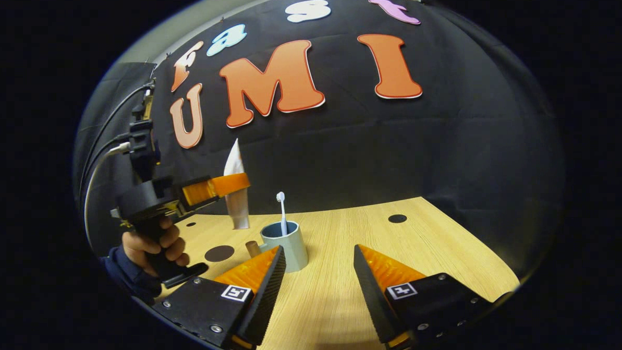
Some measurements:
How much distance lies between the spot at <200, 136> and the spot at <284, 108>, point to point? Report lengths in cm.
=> ~41.7 cm
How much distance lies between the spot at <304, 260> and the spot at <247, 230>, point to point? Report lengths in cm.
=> ~28.4 cm
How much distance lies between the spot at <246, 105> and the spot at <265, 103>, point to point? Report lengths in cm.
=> ~7.9 cm
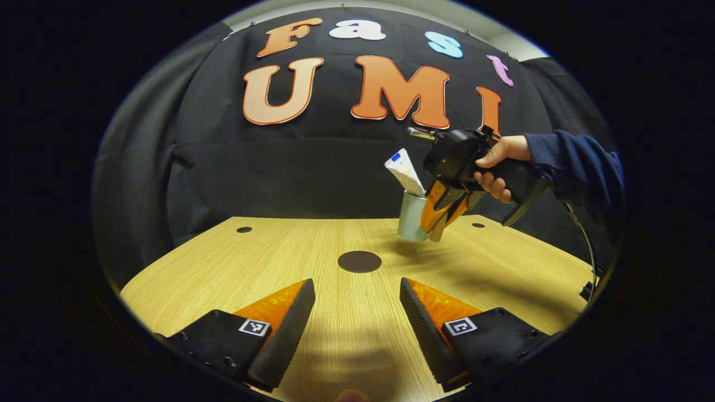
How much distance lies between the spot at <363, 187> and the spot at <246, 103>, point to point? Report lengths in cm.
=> ~61.4 cm
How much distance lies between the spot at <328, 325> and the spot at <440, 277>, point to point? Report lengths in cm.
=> ~24.6 cm
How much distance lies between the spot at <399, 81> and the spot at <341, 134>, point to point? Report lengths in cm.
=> ~33.6 cm
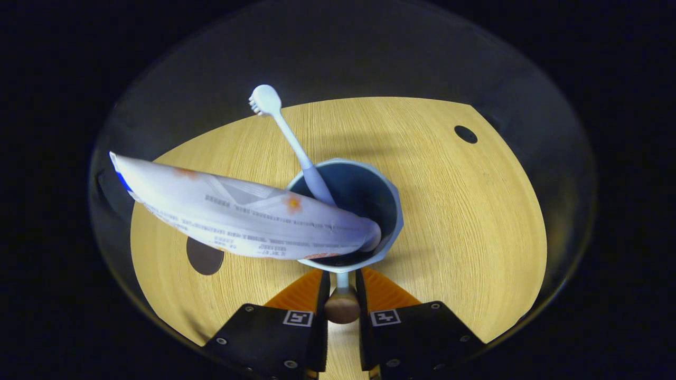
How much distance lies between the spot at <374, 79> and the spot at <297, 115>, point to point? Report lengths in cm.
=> ~18.1 cm
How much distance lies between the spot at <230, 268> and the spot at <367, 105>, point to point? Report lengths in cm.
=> ~40.8 cm
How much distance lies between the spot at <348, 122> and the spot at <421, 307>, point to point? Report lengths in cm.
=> ~31.2 cm
